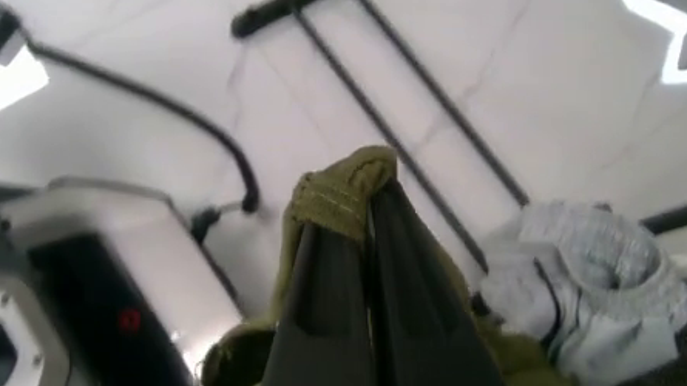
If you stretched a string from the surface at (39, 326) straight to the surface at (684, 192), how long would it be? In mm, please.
1182
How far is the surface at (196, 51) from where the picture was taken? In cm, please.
103.0
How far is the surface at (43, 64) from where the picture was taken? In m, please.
0.968
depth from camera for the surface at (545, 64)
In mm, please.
1124
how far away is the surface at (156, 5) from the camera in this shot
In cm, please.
104.8
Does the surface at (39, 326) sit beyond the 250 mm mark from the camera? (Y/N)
Y
